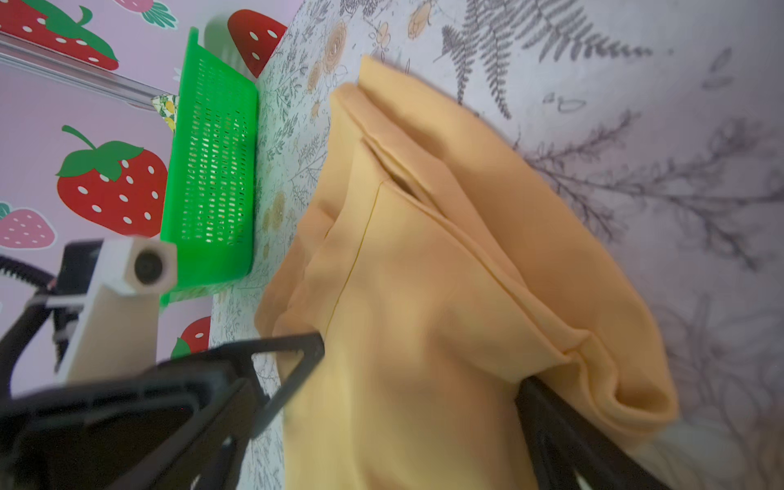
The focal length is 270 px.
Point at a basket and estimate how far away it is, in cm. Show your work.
Position in the image: (208, 206)
Edges: (169, 166), (253, 169)
Apparent size = sqrt((253 - 169)**2 + (169 - 166)**2) = 84 px
Real size ~ 10.6 cm
Depth = focal length * real size / apparent size = 270 * 10.6 / 84 = 34.1 cm
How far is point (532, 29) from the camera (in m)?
0.112
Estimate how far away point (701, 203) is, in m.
0.072
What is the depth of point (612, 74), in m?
0.090
